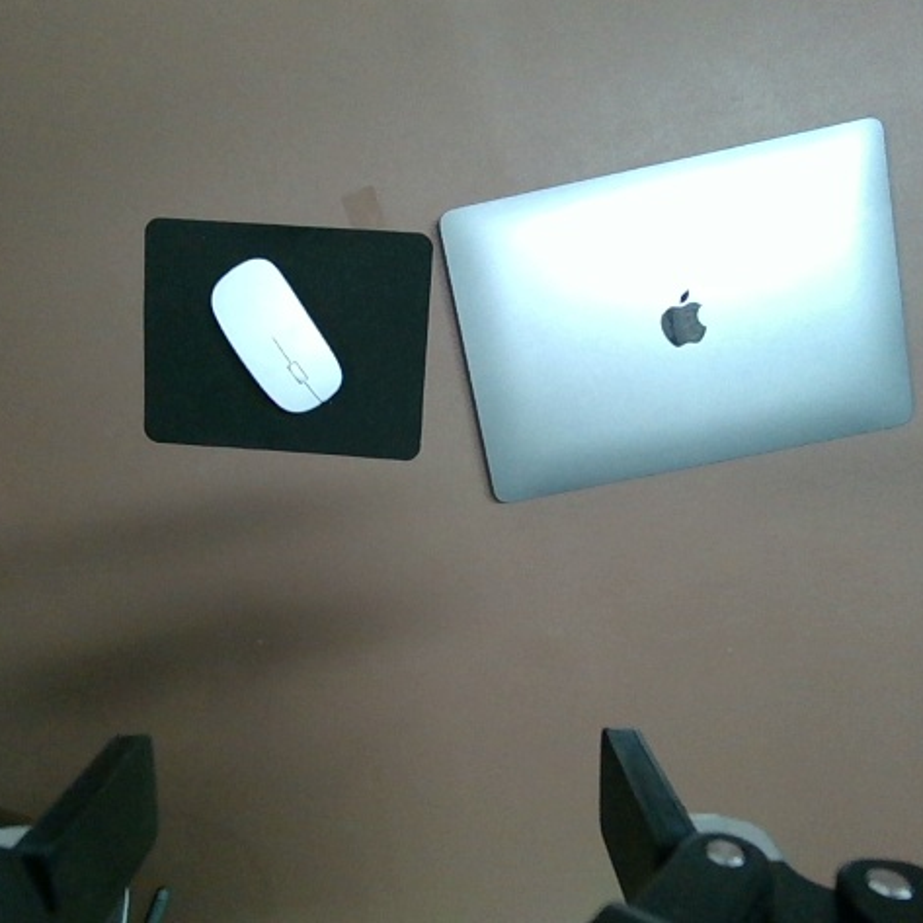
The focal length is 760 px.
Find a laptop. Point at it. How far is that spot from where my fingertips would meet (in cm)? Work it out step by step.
Where the fingertips would meet: at (382, 749), depth ≈ 16.4 cm
Laptop: at (685, 313), depth ≈ 52.6 cm
Forward = object depth - fingertip depth = 52.6 - 16.4 = 36.2 cm
Right of the fingertips ≈ 18.9 cm
Down from the fingertips ≈ -16.7 cm
Total distance = √(forward² + right² + down²) = √(36.2² + 18.9² + (-16.7)²) = 44.1 cm
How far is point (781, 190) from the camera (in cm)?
50.9
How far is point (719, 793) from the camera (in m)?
0.595
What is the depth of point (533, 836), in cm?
60.9
